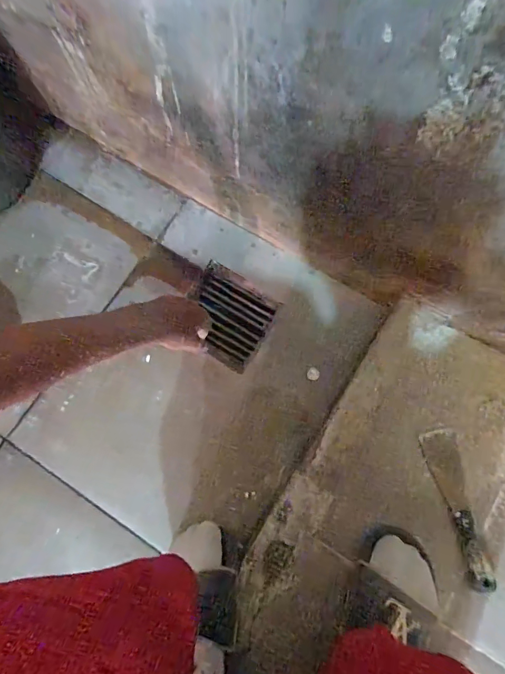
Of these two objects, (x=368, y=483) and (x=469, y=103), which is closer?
(x=469, y=103)

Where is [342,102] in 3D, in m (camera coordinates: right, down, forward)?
(0.080, -0.207, 0.348)

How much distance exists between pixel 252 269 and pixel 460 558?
0.528 meters

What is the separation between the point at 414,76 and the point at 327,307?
398 millimetres

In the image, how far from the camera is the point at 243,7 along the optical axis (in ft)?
1.039

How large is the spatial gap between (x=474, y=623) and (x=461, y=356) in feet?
1.137

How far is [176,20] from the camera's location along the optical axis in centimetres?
36.5

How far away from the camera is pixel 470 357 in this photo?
0.581 metres

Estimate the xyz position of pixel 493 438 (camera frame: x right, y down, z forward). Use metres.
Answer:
(0.341, 0.144, 0.557)

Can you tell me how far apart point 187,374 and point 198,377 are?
0.019 metres

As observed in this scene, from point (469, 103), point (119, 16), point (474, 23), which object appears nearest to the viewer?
point (474, 23)

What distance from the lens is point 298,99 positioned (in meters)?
0.372

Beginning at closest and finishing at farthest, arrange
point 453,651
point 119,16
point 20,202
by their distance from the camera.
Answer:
point 119,16, point 453,651, point 20,202

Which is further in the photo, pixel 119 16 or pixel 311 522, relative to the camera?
pixel 311 522

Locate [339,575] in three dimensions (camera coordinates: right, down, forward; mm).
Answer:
(112, 306, 506)

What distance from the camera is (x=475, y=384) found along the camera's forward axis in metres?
0.574

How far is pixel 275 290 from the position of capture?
695 millimetres

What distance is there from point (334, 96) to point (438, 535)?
539mm

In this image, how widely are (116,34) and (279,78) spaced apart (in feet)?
0.685

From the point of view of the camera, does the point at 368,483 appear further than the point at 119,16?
Yes

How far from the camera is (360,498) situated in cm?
53.9

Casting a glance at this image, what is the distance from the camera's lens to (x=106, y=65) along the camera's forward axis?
492mm

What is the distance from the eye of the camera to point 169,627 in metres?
0.327
